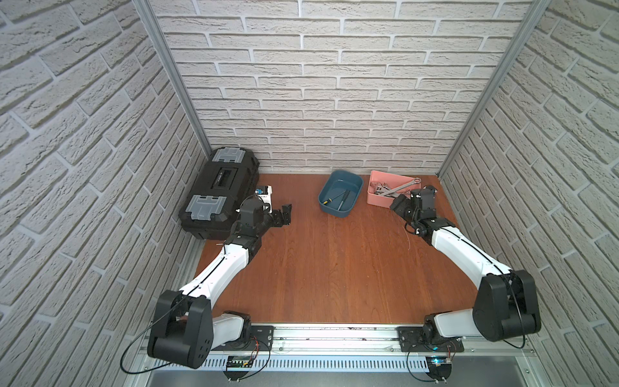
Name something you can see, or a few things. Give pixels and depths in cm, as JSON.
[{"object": "black yellow screwdriver", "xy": [329, 200], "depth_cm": 110.4}, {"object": "black tool in teal bin", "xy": [344, 193], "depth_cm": 114.5}]
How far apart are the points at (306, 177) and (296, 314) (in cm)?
64.5
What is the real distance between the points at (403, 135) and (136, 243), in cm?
111.0
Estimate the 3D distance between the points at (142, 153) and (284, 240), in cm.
57.6
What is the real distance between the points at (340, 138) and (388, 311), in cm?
75.0
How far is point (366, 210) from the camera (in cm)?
108.8
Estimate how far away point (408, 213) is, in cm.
76.8
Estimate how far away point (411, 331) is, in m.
0.77
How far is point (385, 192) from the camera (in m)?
1.11
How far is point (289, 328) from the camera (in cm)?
78.7
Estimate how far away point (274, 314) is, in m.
0.81
